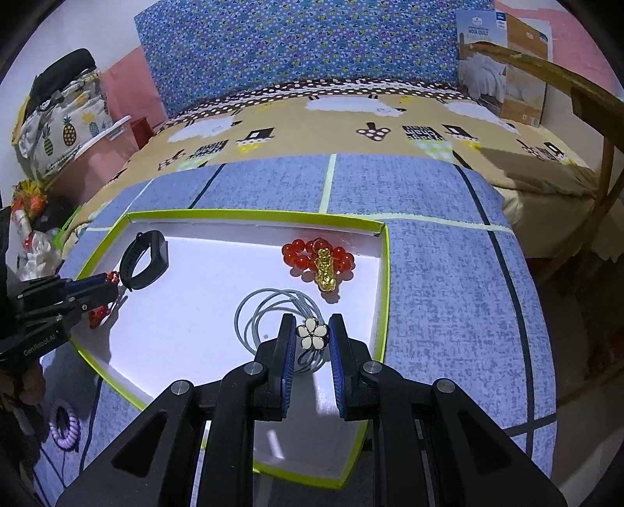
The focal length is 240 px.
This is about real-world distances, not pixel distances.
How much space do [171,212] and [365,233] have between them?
17.8cm

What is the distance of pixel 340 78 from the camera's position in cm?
94.7

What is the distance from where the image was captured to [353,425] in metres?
0.103

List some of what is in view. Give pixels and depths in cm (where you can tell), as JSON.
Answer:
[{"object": "white flower pendant", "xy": [312, 332], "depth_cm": 12.2}, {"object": "purple coil hair tie", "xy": [64, 427]}, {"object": "gold charm", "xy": [322, 259], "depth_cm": 14.2}, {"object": "black wristband", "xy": [142, 259], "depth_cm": 20.6}, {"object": "grey cord necklace", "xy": [264, 308]}]

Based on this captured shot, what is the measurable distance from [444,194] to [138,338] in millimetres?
305

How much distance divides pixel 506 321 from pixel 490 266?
4.8 centimetres

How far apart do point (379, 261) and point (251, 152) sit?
446 mm

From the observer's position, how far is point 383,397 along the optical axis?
0.205 ft

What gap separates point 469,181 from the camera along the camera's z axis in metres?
0.217

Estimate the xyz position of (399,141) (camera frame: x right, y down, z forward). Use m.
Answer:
(0.193, -0.260, 0.446)

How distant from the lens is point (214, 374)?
0.128 m

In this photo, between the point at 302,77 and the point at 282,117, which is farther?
the point at 302,77

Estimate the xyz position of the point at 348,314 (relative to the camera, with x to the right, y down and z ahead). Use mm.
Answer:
(23, 33, 145)

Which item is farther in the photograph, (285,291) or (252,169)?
(252,169)

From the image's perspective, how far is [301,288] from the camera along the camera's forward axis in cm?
16.2

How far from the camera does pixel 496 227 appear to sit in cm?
17.3

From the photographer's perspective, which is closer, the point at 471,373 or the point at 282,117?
the point at 471,373

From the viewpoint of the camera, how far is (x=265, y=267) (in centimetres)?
17.7
